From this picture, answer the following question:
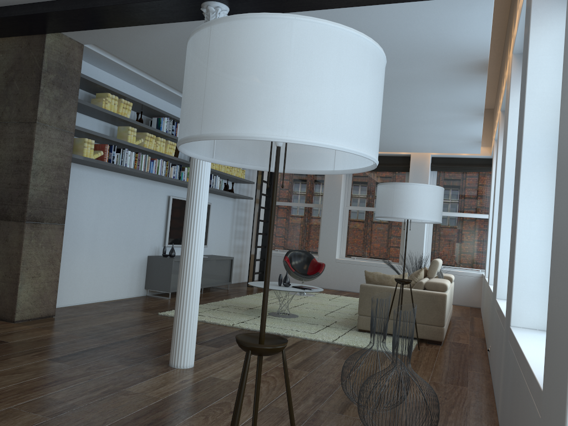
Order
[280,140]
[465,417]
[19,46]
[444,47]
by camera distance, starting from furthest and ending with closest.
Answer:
[19,46] → [444,47] → [465,417] → [280,140]

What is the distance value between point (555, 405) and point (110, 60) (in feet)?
19.2

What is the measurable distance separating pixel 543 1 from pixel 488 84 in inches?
230

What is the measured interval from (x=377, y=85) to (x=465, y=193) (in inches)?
365

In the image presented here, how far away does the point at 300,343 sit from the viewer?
16.6ft

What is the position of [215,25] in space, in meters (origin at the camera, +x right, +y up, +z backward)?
(-0.21, 0.56, -1.48)

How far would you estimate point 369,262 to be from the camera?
10416mm

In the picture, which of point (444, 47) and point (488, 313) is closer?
point (444, 47)

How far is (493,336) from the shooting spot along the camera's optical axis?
174 inches

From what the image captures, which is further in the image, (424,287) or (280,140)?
(424,287)

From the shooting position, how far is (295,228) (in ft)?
37.5

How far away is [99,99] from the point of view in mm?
5850

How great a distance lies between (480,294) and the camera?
9611 mm

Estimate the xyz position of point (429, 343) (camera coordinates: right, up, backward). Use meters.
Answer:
(1.66, -1.49, -5.63)

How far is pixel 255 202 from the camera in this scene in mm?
9904

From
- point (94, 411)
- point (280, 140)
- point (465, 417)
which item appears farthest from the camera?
point (465, 417)

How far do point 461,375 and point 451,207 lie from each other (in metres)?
6.41

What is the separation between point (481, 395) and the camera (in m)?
3.78

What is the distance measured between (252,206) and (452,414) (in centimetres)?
789

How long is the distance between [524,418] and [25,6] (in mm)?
4980

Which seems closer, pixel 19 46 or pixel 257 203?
pixel 19 46

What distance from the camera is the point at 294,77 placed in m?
1.40

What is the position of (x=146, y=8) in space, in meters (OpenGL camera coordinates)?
(-1.15, 1.72, -4.13)
